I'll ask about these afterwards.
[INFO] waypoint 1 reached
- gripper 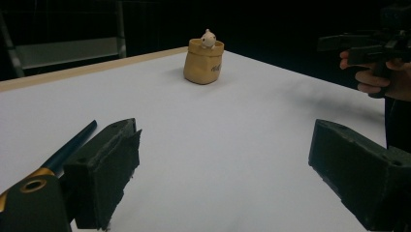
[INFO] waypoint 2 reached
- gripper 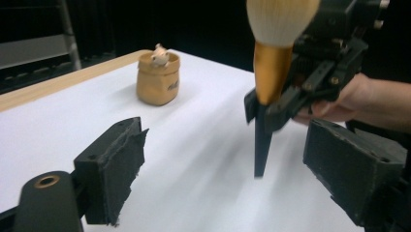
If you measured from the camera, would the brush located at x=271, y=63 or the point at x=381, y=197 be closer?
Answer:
the point at x=381, y=197
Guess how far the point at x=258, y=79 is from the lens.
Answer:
16.4 cm
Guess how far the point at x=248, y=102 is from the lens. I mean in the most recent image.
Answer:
17.5 cm
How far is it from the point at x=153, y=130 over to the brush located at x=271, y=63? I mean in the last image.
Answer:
22.4 cm
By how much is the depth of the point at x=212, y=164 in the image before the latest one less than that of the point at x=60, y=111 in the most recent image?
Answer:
9.2 cm
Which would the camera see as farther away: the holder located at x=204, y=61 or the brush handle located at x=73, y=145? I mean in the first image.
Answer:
the holder
